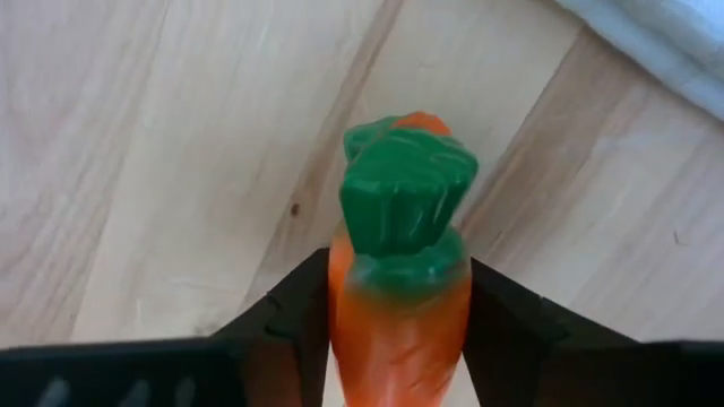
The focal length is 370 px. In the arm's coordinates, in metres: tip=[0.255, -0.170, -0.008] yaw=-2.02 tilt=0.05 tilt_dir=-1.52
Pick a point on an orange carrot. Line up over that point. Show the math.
Orange carrot: pixel (398, 317)
Where the gripper would land: (398, 270)
Error right in the picture: about -0.006 m
Error up in the picture: about 0.012 m (as if seen from straight overhead; perspective puts the point's pixel below the landing spot)
Picture right, in the arm's axes = (cos(yaw), sin(yaw)) = (cos(-2.02), sin(-2.02)) = (-0.434, -0.901)
Picture up, in the arm's axes = (-sin(yaw), cos(yaw)) = (0.901, -0.434)
Move = error right * picture right + error up * picture up = -0.006 * (-0.434, -0.901) + 0.012 * (0.901, -0.434) = (0.013, 0.000) m
Goal = tip + move = (0.255, -0.170) + (0.013, 0.000) = (0.268, -0.170) m
Length of the move = sqrt(0.013^2 + 0.000^2) = 0.013 m
Lined up already (within 0.02 m)? 0.013 < 0.02, so yes
